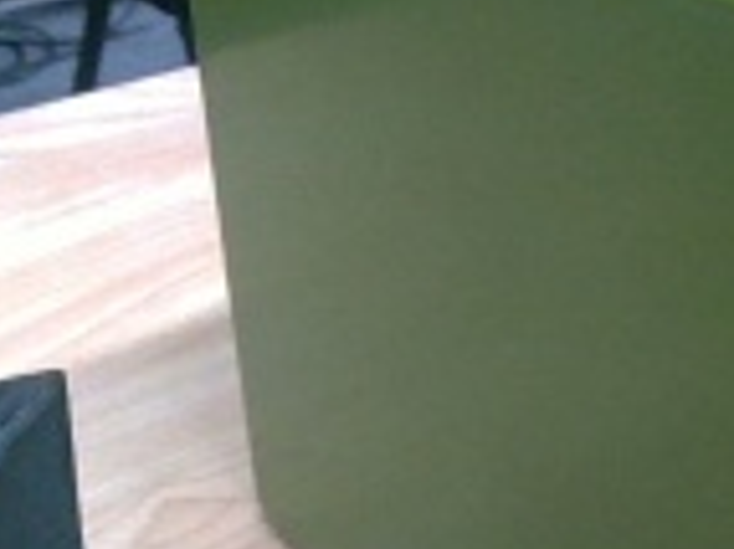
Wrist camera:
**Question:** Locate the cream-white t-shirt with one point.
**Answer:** Cream-white t-shirt not visible

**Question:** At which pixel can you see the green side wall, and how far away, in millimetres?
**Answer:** (700, 423), 98 mm

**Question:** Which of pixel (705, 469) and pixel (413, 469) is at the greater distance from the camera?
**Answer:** Pixel (413, 469)

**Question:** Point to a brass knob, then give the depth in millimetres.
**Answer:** No brass knob visible

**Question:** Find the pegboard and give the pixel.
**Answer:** No pegboard visible

